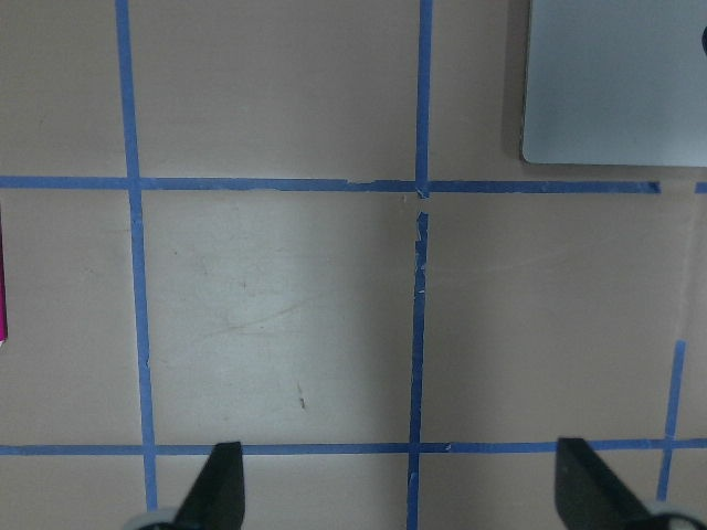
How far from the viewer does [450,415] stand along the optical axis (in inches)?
18.55

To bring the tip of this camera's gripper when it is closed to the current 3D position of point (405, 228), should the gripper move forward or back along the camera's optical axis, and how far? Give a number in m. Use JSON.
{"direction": "forward", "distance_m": 0.281}

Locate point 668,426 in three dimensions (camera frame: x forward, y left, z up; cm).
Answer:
(47.9, -29.3, -15.0)

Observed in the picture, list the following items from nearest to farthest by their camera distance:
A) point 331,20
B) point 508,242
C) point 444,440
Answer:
point 331,20 < point 508,242 < point 444,440

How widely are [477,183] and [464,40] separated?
11.6 cm

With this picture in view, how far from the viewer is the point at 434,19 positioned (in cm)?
41.3

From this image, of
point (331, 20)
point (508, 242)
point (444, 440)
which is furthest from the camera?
point (444, 440)

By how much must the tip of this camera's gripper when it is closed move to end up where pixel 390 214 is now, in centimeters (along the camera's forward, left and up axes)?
(27.8, -1.7, 10.2)

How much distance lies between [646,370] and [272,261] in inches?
13.94

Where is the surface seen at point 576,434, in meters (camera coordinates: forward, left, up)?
(0.478, -0.205, -0.156)

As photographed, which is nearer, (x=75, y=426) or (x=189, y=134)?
(x=189, y=134)

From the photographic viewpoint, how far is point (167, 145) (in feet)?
1.390

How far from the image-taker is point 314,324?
453 mm

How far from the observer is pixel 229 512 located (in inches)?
5.10

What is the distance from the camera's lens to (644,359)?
46.7cm

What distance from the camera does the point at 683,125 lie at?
1.393ft

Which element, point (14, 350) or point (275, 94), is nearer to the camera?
point (275, 94)

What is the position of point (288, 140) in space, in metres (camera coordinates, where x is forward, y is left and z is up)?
(0.426, 0.056, 0.105)

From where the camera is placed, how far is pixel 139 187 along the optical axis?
0.429 m

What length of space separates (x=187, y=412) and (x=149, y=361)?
0.057m

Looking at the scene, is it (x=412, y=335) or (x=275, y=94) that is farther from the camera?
(x=412, y=335)

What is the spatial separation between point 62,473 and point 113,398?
0.090 m

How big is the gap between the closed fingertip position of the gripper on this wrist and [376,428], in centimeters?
32.4

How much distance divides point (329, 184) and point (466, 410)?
0.239 m

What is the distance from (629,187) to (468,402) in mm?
235

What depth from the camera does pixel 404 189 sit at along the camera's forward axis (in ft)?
1.428

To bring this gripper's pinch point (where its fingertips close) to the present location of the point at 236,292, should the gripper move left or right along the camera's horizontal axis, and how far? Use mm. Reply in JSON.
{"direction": "left", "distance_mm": 116}
